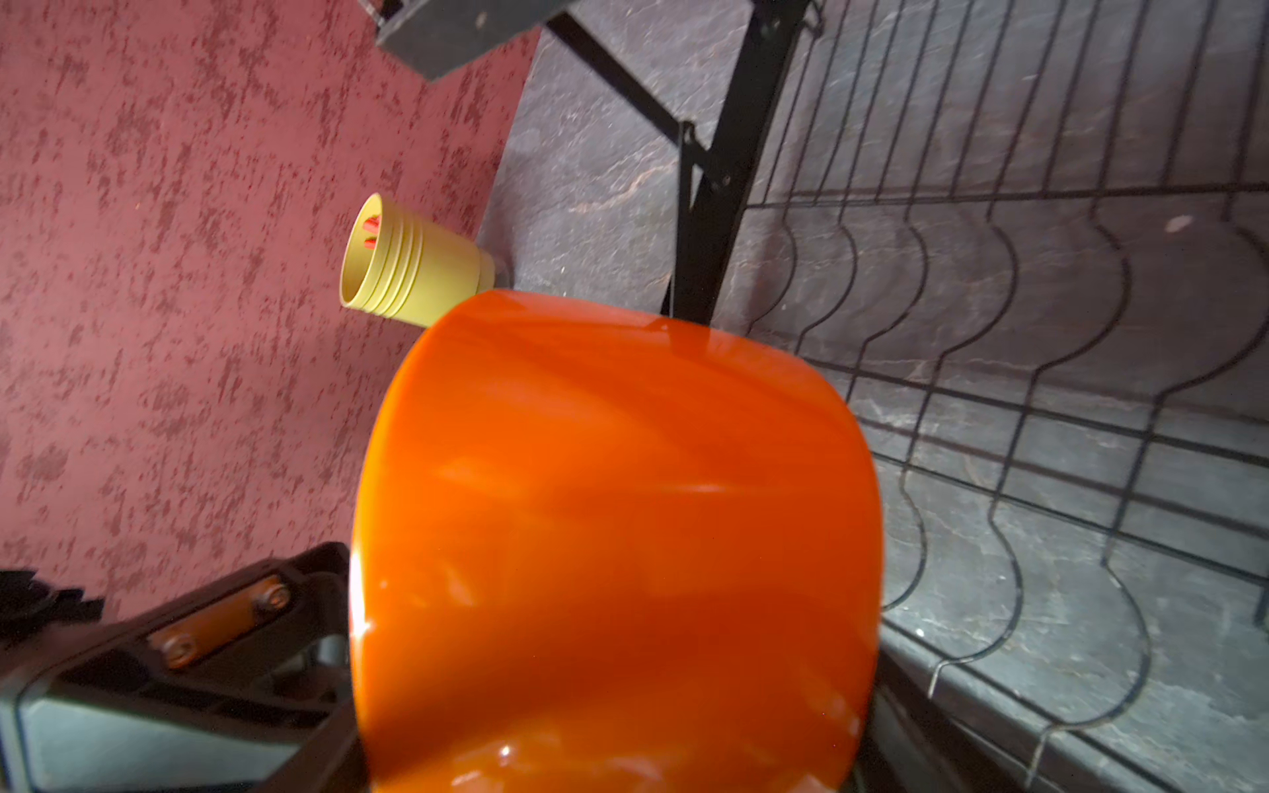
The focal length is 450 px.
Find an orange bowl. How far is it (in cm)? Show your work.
Location: (615, 593)
Edge pixels: (353, 541), (882, 541)
Apparent span = 882 - 353 = 529 px
Actual span ≈ 7.7 cm
Distance = focal length * actual span / apparent span = 450 * 7.7 / 529 = 6.6 cm
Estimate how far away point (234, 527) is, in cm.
61.9
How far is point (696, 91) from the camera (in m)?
0.397
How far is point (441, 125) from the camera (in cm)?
63.8
